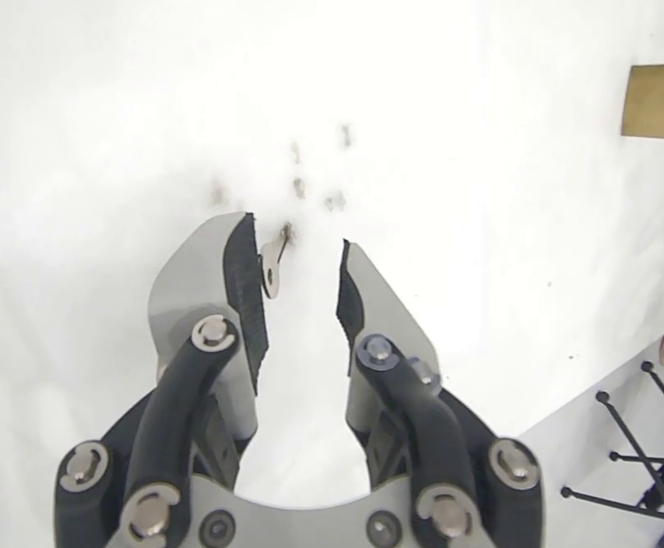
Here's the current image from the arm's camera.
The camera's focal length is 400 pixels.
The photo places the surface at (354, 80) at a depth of 15 cm.
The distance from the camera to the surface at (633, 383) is 220 cm.
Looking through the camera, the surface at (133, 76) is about 11 cm away.
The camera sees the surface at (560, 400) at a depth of 35 cm.
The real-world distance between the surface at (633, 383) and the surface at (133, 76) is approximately 279 cm.
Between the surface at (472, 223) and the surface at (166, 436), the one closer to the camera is the surface at (166, 436).
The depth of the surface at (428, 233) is 20 cm.
